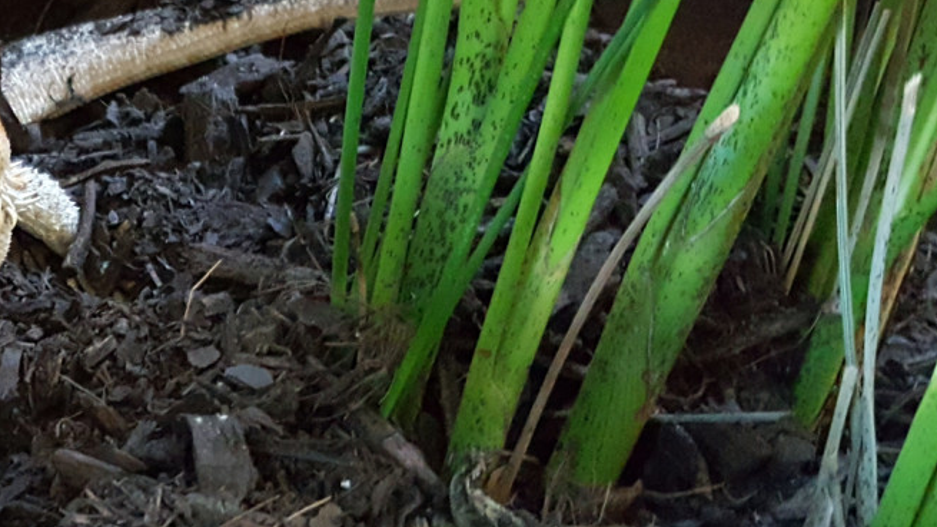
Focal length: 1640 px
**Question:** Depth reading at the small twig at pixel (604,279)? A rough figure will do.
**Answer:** 293 mm

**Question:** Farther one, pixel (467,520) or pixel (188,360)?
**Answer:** Pixel (188,360)

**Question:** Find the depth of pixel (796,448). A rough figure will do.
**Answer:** 330 mm

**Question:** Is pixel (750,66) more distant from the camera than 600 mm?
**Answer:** No

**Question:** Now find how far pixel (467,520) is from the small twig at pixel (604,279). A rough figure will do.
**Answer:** 52 mm

